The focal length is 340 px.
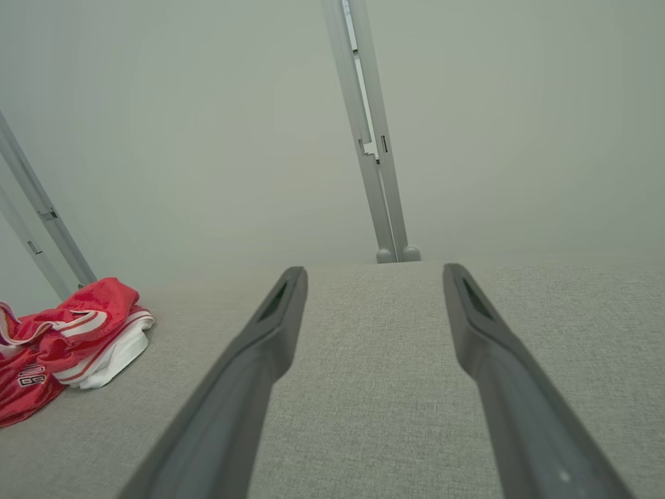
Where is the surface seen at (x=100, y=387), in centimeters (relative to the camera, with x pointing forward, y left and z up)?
(38.8, 25.2, -15.1)

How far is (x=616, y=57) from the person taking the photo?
51.8cm

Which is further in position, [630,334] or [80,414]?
[80,414]

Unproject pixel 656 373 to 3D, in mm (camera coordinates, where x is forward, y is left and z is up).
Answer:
(215, -228, -88)

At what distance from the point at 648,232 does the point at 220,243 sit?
3.296 feet

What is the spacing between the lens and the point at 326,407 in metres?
0.273

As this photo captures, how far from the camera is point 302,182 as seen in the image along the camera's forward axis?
817 mm

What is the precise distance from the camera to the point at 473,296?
92 mm

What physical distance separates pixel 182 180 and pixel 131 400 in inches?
26.86

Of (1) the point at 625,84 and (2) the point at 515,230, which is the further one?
(2) the point at 515,230

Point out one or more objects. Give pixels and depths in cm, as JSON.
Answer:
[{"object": "garment", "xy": [9, 353], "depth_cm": 38.7}]

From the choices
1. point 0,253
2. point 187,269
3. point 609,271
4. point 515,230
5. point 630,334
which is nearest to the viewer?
point 630,334

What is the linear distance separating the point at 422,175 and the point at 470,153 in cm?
10.6

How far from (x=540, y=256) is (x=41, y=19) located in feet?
3.911

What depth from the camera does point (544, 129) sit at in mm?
601

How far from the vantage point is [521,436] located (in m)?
0.059

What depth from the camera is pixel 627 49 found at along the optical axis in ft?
1.665

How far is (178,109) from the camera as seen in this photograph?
32.70 inches
